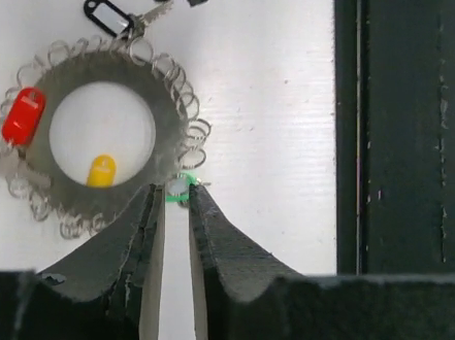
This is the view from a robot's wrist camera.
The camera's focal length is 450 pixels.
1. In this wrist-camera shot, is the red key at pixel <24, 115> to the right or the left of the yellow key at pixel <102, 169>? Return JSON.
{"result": "left"}
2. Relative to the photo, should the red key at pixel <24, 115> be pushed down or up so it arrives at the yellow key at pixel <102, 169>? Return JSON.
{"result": "down"}
